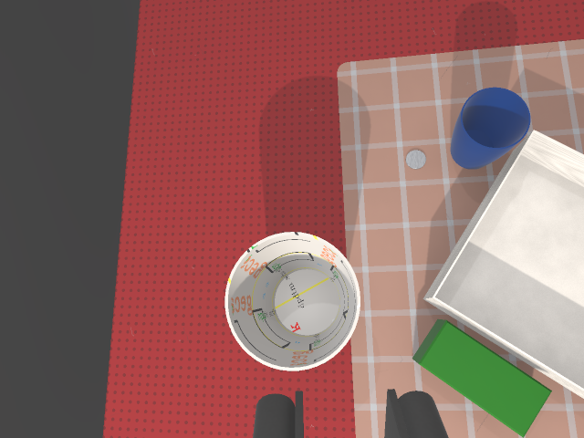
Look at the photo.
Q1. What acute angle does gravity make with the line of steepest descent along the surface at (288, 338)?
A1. about 9 deg

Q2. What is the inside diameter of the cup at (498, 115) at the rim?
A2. about 5 cm

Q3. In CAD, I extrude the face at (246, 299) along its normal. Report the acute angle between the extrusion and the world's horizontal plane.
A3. about 9 deg

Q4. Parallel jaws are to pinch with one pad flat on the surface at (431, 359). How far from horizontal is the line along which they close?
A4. about 89 deg

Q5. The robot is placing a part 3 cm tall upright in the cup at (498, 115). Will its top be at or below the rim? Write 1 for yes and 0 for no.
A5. 1

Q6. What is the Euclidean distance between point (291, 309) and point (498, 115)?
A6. about 26 cm

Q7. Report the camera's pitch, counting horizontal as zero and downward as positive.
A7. about 76 deg

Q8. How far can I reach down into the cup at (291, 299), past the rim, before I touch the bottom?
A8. about 11 cm

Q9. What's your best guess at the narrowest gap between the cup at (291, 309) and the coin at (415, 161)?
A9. about 13 cm

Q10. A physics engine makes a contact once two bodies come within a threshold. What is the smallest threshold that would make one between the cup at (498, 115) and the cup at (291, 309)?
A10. about 15 cm

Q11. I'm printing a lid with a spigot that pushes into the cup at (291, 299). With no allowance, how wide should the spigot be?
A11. about 9 cm

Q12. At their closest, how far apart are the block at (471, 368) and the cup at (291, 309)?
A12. about 7 cm

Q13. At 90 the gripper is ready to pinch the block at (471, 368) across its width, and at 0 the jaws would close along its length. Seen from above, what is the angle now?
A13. about 36 deg

